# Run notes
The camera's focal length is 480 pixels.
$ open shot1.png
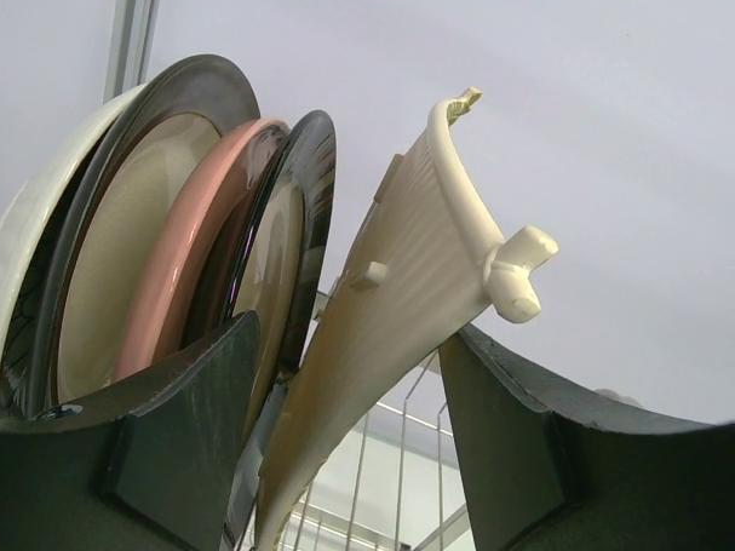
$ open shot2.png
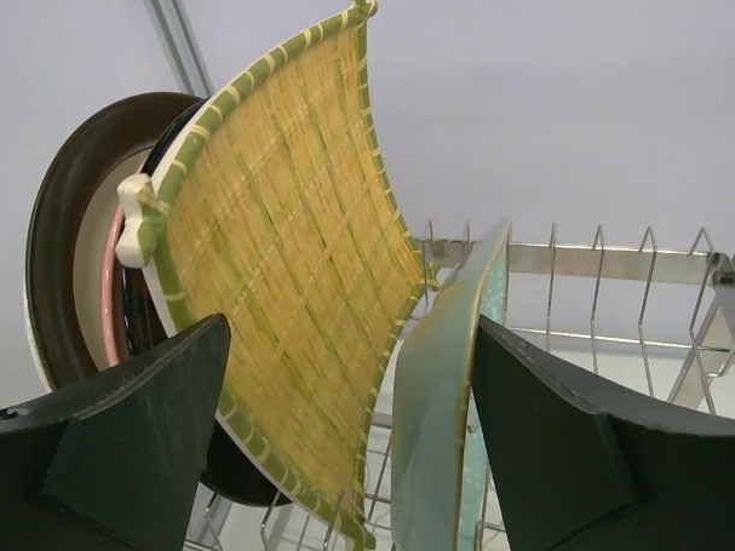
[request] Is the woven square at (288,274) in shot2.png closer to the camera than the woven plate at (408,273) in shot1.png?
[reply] No
